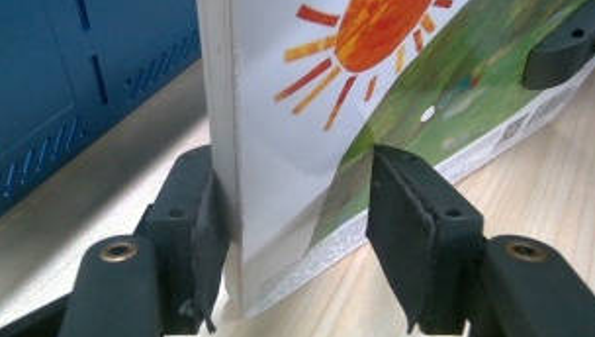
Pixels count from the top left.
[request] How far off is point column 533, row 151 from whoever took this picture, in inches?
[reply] 8.4 inches
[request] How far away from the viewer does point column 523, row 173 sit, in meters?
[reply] 0.204 meters
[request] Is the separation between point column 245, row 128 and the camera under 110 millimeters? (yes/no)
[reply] Yes
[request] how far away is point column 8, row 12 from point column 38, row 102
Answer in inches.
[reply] 1.3 inches
